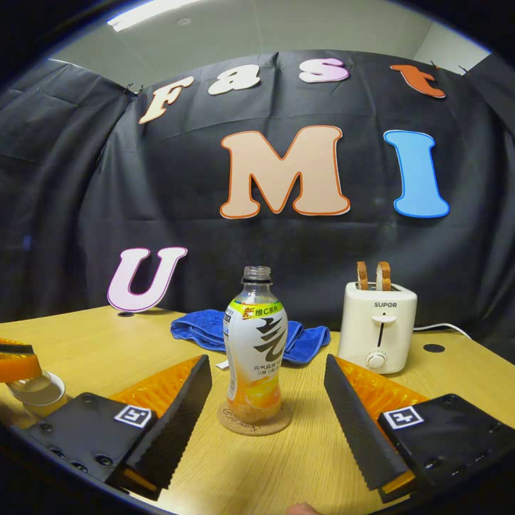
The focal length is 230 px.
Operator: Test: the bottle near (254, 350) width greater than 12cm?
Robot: Nope.
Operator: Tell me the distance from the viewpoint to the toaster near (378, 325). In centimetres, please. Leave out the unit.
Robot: 32.3
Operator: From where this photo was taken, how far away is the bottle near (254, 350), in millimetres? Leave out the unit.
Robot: 194
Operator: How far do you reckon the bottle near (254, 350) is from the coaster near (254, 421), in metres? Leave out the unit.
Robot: 0.124
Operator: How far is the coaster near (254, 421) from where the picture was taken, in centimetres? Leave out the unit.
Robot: 20.9
